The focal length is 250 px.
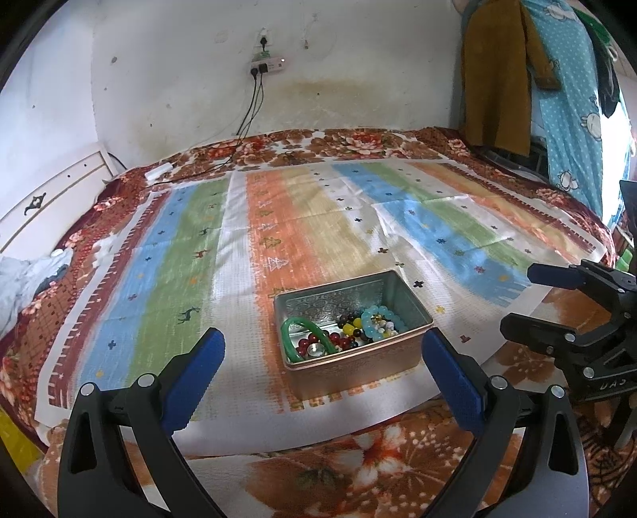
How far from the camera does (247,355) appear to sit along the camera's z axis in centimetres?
26.1

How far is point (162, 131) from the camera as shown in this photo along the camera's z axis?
0.909m

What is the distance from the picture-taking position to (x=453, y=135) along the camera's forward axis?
1096mm

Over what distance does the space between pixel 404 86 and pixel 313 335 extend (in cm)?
139.3

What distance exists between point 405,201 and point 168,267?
22.28 inches

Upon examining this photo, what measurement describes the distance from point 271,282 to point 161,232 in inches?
14.33

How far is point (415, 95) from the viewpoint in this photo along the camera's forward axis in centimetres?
108.3

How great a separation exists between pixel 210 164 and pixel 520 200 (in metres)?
1.265

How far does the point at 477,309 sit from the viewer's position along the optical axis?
0.937ft

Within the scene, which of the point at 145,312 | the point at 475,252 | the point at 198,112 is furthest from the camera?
the point at 198,112

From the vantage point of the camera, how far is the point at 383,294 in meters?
0.291

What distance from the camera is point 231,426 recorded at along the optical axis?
188 mm

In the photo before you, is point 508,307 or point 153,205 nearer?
point 508,307

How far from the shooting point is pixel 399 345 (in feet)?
0.665

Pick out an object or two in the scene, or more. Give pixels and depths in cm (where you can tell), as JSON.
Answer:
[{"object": "light blue bead bracelet", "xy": [378, 321]}, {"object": "metal tin box", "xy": [355, 365], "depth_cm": 20.1}, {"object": "striped cloth", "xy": [178, 279], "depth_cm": 37.1}, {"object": "green bangle", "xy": [296, 334]}]

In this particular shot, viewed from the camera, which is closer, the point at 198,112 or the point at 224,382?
the point at 224,382

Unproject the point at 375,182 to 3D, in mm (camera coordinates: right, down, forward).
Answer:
(163, -250, 719)

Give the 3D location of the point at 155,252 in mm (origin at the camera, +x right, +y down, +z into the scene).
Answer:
(-360, -22, 439)
